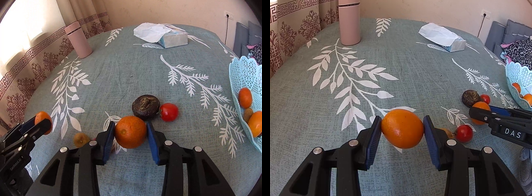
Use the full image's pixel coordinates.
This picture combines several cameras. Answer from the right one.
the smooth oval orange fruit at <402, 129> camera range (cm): 10.1
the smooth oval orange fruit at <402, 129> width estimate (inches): 1.6
